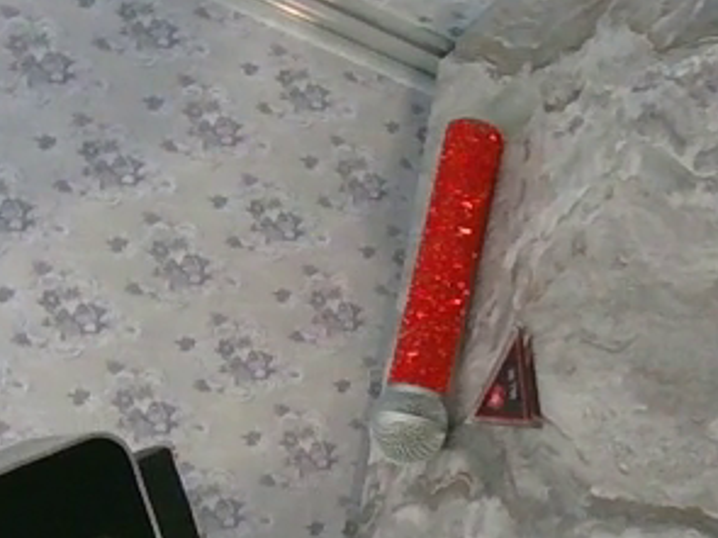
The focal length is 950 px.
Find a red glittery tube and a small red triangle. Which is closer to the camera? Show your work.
Red glittery tube: pixel (436, 303), depth ≈ 61.4 cm
Small red triangle: pixel (507, 400), depth ≈ 55.4 cm
Compare the depths: 55.4 < 61.4
Answer: small red triangle
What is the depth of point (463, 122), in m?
0.635
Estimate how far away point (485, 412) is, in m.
0.570
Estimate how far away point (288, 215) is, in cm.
76.7
